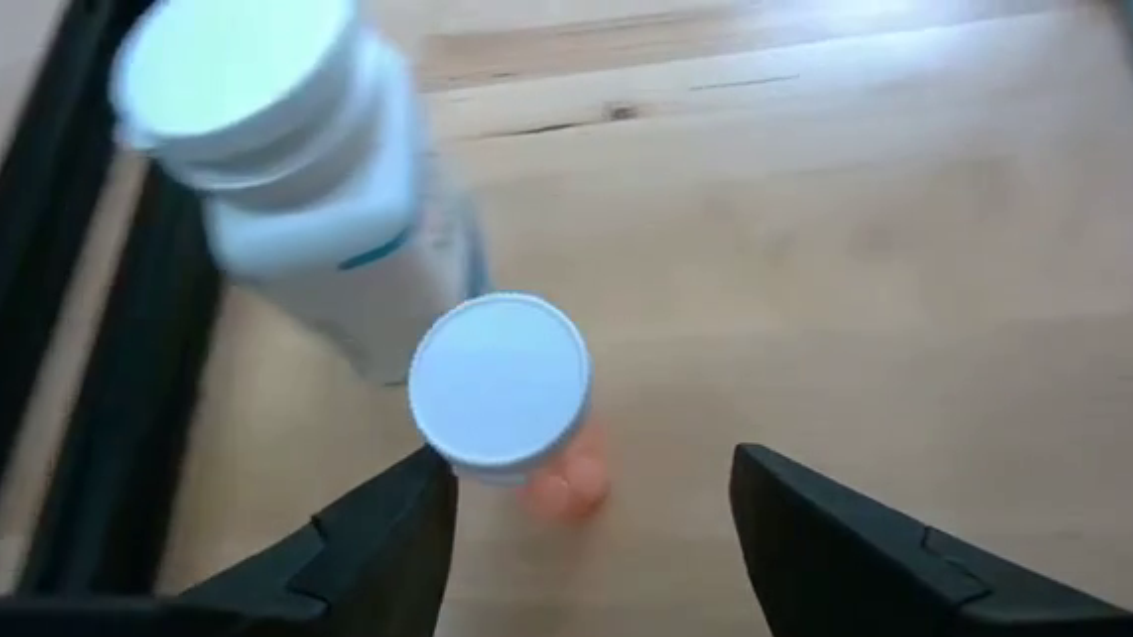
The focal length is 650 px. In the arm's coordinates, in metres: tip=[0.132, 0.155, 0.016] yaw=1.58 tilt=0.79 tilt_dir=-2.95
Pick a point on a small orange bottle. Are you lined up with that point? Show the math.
Small orange bottle: at (504, 395)
Going straight down, the gripper lands at: (607, 475)
Error right in the picture: about -0.011 m
Error up in the picture: about 0.005 m
Picture right, in the arm's axes = (cos(yaw), sin(yaw)) = (cos(1.58), sin(1.58)) = (-0.009, 1.000)
Picture up, in the arm's axes = (-sin(yaw), cos(yaw)) = (-1.000, -0.009)
Move = error right * picture right + error up * picture up = -0.011 * (-0.009, 1.000) + 0.005 * (-1.000, -0.009) = (-0.005, -0.011) m
Goal = tip + move = (0.132, 0.155) + (-0.005, -0.011) = (0.127, 0.144) m
Distance to move = sqrt((-0.005)^2 + (-0.011)^2) = 0.012 m
Lined up (within 0.02 m)? 0.012 < 0.02, so yes
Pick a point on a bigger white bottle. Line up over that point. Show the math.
Bigger white bottle: at (296, 159)
Going straight down, the gripper lands at: (607, 475)
Error right in the picture: about -0.043 m
Error up in the picture: about 0.042 m
Picture right, in the arm's axes = (cos(yaw), sin(yaw)) = (cos(1.58), sin(1.58)) = (-0.009, 1.000)
Picture up, in the arm's axes = (-sin(yaw), cos(yaw)) = (-1.000, -0.009)
Move = error right * picture right + error up * picture up = -0.043 * (-0.009, 1.000) + 0.042 * (-1.000, -0.009) = (-0.042, -0.043) m
Goal = tip + move = (0.132, 0.155) + (-0.042, -0.043) = (0.090, 0.112) m
Distance to move = sqrt((-0.042)^2 + (-0.043)^2) = 0.060 m
Lined up to begin with (within 0.02 m)? 0.060 >= 0.02, so no
